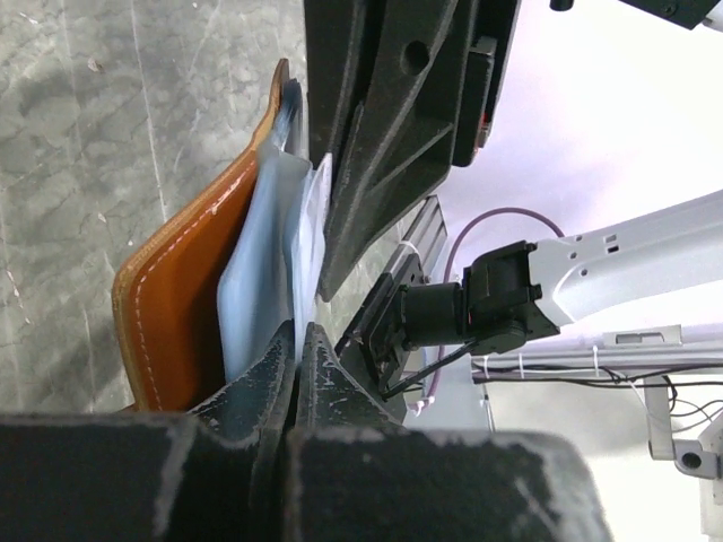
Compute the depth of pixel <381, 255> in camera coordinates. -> Roughly 0.51 m.
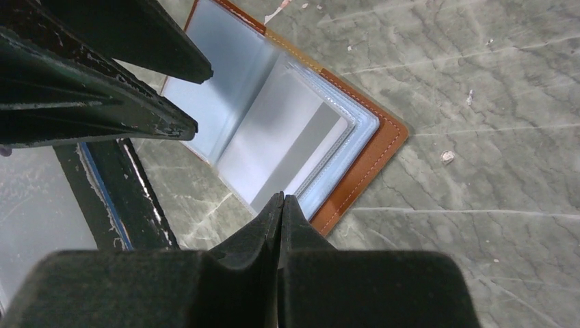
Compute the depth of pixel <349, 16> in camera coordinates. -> Roughly 0.15 m.
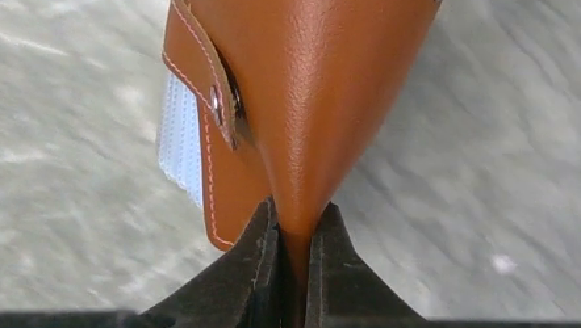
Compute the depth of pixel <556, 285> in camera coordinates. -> Roughly 0.18 m.
